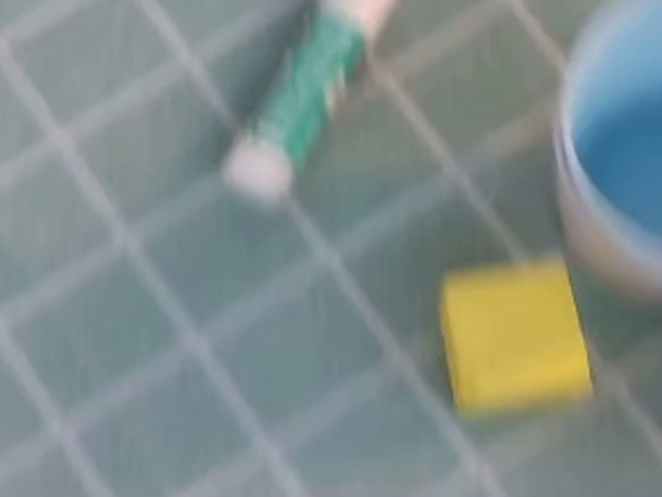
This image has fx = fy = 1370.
> Compute the norm of the vector from point x=311, y=76 to point x=230, y=100. Measure in cm. A rough figure will do.
3
> i need the depth for point x=490, y=146
Measure in cm. A rough figure will do.
43
> depth of point x=268, y=411
Measure in cm. A rough figure will do.
41
> does point x=311, y=76 exceed 30 centimeters in distance from the camera
Yes.
> Could you estimate how far point x=422, y=89 is from the camera in cm? A rough figure will do.
43
> Estimate how far from the lens point x=230, y=100 is. Measure in cm. A rough figure will do.
44
